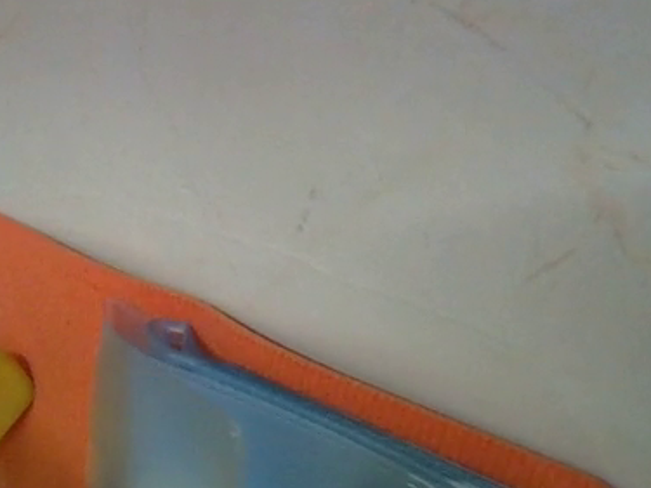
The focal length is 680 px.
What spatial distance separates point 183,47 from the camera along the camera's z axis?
0.344ft

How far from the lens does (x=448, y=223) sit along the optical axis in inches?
3.30

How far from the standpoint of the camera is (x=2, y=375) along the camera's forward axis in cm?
15.0

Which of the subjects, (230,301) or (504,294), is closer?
(504,294)

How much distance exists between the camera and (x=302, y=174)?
0.096m

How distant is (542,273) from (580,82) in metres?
0.020

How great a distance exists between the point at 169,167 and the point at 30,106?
0.042 m

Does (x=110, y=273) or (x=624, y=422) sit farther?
(x=110, y=273)

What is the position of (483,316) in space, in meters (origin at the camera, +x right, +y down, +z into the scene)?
(0.019, 0.009, 0.083)

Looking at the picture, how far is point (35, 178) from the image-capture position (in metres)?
0.138

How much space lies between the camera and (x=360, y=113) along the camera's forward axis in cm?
8.8

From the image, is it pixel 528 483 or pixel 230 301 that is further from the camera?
pixel 230 301

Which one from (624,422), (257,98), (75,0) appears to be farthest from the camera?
(75,0)

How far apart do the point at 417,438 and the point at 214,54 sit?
0.062 metres

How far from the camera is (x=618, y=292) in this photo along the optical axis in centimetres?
7.4

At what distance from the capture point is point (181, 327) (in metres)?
0.115

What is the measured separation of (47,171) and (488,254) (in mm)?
93

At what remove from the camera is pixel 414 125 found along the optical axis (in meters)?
0.084

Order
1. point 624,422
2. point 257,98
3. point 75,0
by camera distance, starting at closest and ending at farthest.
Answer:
1. point 624,422
2. point 257,98
3. point 75,0

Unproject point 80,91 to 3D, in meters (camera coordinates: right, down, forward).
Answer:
(-0.045, -0.028, 0.123)

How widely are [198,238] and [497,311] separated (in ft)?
0.168

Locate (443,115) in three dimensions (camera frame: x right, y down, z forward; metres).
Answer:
(0.013, -0.015, 0.082)

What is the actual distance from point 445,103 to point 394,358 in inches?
1.33
